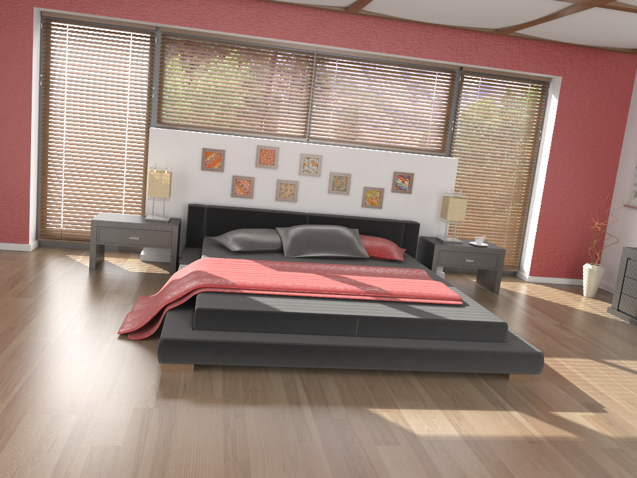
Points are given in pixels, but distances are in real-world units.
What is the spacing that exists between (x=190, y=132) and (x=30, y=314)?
218 cm

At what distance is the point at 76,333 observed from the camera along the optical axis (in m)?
3.47

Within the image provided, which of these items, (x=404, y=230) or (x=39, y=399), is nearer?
(x=39, y=399)

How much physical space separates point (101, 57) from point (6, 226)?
172 cm

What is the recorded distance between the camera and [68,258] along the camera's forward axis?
5.15 m

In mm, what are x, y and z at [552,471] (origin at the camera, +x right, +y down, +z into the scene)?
(997, 987, 2501)

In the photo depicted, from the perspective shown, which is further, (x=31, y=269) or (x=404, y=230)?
(x=404, y=230)

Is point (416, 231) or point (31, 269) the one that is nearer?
point (31, 269)

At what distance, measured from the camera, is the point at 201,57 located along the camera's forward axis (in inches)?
213

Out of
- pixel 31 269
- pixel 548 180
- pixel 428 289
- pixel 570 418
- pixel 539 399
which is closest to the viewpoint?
pixel 570 418

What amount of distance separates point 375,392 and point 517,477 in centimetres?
86

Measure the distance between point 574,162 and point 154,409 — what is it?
4.98 meters

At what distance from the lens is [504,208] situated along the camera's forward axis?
614 cm

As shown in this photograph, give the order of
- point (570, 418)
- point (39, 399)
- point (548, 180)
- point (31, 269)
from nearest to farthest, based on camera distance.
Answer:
point (39, 399), point (570, 418), point (31, 269), point (548, 180)

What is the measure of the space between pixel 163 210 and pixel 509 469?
3593 mm

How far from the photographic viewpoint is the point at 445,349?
3309 millimetres

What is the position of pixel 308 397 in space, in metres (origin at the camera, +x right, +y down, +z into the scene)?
(-0.05, 0.80, 2.94)

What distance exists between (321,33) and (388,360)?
3.31 m

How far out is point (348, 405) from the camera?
2911 mm

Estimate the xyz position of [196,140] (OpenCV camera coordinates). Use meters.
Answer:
(-1.09, -0.88, 5.22)

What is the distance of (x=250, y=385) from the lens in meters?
3.01

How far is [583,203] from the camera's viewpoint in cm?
610

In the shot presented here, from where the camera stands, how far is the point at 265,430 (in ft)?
8.47
